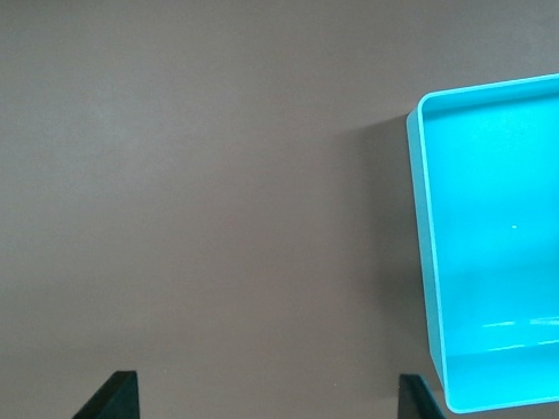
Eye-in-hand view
Looking at this photo, what's the depth of the spot at pixel 113,151? Use a full sentence.

The spot at pixel 113,151 lies at roughly 52.7 cm from the camera.

Find the distance between the spot at pixel 46,31 and the camera. Use a full sentence.

The z-distance from the camera to the spot at pixel 46,31 is 51.5 cm.

Where in the image can you see the bin? Don't guess: give "null" if it isn't shown.

540,374

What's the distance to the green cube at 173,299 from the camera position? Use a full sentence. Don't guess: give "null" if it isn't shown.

null

